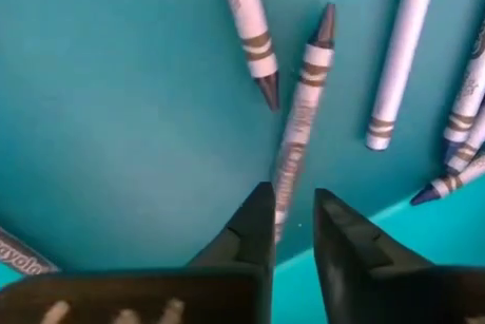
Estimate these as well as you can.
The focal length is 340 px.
forward distance from the jaw tips along the gripper's pointing direction to the grey crayon seen at (299, 124)	1.1cm.
the grey crayon seen at (299, 124) in-plane TCP correction	Right by 0.2cm / up by 2.3cm.
